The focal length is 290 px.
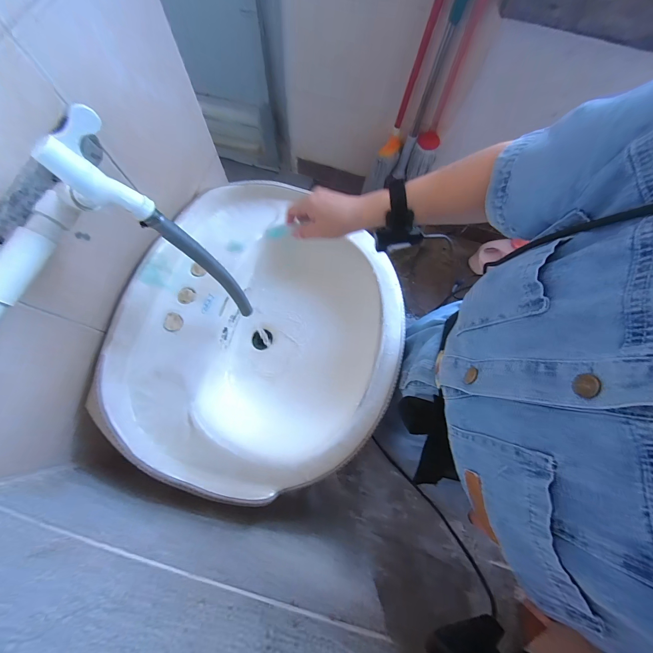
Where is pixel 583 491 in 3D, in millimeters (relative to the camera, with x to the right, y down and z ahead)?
(149, 95, 169)

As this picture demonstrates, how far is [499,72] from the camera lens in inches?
31.93

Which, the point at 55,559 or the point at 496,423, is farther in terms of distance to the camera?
the point at 55,559

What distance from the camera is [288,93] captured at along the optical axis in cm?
111.0

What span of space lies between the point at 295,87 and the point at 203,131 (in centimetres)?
79.4

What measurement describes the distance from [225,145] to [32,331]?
4.251ft

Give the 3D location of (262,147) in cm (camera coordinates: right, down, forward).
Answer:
(-29.5, -82.7, 132.6)

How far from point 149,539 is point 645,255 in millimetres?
516

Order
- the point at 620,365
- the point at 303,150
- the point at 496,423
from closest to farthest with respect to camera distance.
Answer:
the point at 620,365
the point at 496,423
the point at 303,150

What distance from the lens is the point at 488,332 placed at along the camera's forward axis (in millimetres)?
238

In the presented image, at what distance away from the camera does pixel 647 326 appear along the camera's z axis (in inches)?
6.21

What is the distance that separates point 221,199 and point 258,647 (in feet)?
1.988

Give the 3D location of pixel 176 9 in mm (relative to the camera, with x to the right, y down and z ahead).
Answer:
(-447, -942, 849)

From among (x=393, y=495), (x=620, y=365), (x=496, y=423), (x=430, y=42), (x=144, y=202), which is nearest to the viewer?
(x=620, y=365)

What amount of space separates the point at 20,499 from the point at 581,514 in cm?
54.4

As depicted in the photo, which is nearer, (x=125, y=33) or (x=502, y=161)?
(x=502, y=161)

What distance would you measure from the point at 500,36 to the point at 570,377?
1.012 m

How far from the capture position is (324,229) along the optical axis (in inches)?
16.43

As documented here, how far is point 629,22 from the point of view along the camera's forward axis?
0.610m

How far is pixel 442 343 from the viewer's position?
42.2 cm

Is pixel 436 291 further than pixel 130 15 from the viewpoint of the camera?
Yes

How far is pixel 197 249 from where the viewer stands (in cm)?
34.4

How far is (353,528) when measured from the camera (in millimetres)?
1108
